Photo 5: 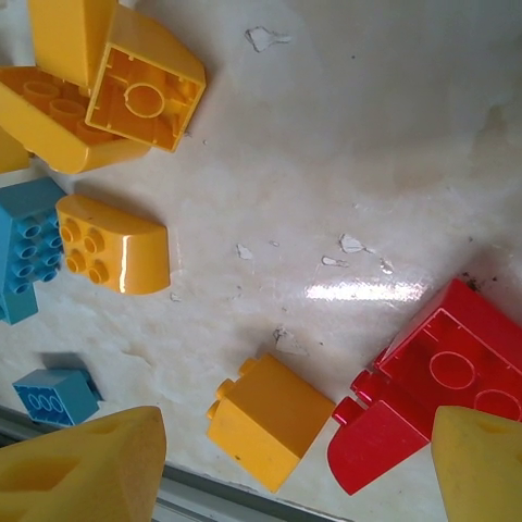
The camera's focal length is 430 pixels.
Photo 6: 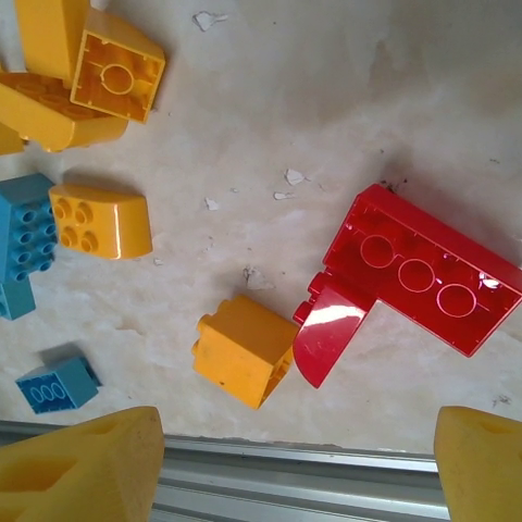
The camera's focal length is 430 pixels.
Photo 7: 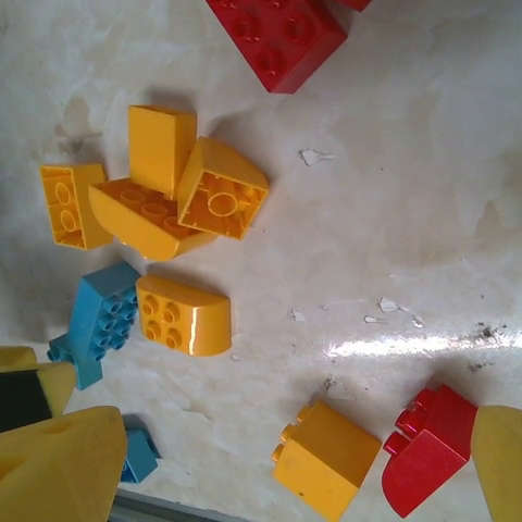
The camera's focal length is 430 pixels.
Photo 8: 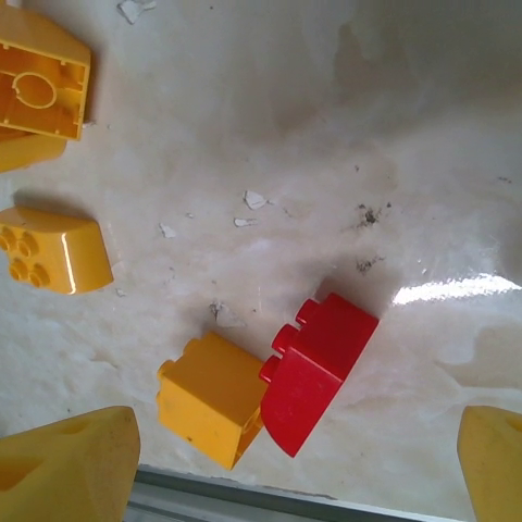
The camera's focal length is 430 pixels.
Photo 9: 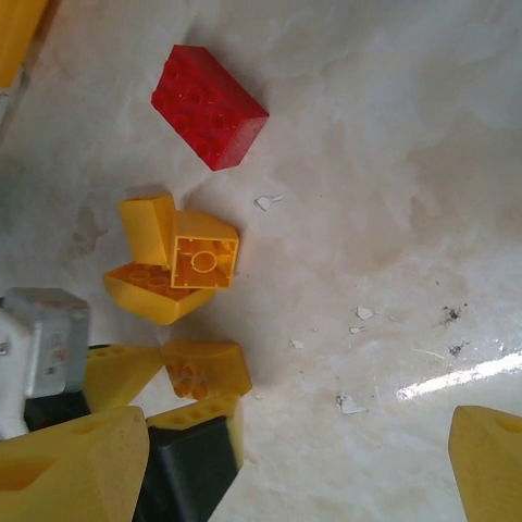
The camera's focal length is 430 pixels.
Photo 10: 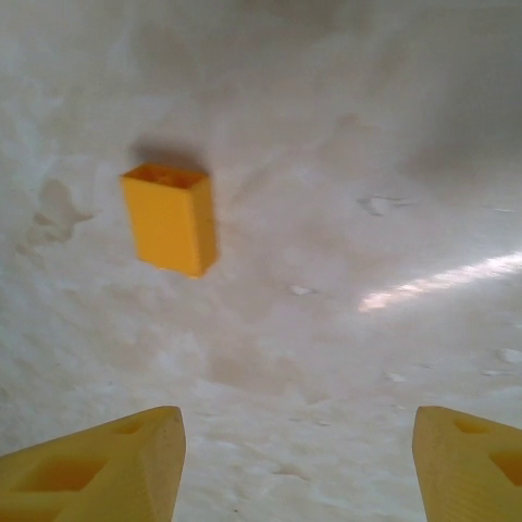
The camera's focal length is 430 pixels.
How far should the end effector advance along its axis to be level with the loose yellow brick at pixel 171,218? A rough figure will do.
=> For the fingertips to be even with the loose yellow brick at pixel 171,218, the arm must advance 3 in.
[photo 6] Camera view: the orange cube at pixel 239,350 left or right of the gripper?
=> Aligning the TCP with the orange cube at pixel 239,350 requires a shift to the left.
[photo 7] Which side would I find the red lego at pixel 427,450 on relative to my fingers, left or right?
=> In the photo, the red lego at pixel 427,450 is found to the right of the gripper.
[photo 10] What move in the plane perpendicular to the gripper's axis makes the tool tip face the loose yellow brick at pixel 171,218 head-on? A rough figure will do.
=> Centering the claw on the loose yellow brick at pixel 171,218 means moving it 2 in left and 1 in up.
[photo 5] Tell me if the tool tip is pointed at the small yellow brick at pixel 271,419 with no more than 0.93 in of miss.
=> No
